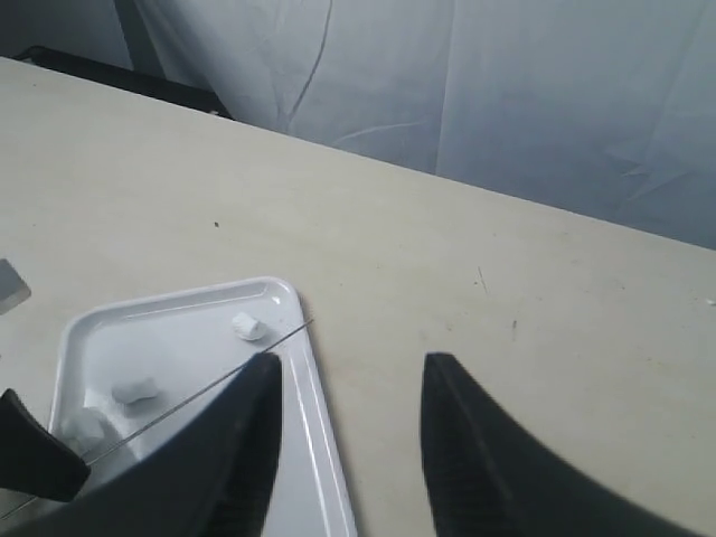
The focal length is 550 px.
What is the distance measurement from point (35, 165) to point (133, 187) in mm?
131

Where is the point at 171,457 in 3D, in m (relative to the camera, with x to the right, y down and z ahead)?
(-0.025, 0.029, 0.076)

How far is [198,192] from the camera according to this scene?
24.21 inches

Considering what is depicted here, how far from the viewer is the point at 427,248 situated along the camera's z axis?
554 millimetres

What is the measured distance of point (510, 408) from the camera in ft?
1.40

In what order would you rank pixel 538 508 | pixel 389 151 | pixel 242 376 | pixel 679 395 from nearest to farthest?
1. pixel 538 508
2. pixel 242 376
3. pixel 679 395
4. pixel 389 151

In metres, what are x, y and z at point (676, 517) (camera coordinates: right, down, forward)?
(0.212, 0.181, 0.368)

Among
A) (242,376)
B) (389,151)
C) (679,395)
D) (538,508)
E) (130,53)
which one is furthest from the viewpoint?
(130,53)

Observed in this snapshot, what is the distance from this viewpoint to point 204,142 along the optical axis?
0.69 meters

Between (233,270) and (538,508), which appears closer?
(538,508)

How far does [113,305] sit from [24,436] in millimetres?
171

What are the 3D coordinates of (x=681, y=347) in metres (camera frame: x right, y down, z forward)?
(0.275, 0.086, 0.470)

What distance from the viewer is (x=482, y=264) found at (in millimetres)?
538

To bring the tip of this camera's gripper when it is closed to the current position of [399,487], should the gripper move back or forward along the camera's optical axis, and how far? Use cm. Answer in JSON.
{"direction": "forward", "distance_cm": 26.1}

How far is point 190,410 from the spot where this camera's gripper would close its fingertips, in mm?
335

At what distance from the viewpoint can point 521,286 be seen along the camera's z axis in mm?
518

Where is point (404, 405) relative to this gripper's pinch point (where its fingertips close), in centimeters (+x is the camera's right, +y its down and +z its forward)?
(3.8, 9.2, 30.6)

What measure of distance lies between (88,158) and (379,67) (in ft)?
1.25

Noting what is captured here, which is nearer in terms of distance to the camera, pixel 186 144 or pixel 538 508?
pixel 538 508

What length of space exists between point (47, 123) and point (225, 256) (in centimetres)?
35.8

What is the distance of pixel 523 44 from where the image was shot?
623 mm

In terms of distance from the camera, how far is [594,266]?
538 mm

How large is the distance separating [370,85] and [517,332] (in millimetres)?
426

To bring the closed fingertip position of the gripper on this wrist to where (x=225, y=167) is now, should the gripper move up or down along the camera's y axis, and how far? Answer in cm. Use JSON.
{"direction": "up", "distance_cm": 12.4}

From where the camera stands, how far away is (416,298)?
19.92 inches

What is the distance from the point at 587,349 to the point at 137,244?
1.415 ft

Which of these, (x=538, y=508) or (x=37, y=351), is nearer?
(x=538, y=508)
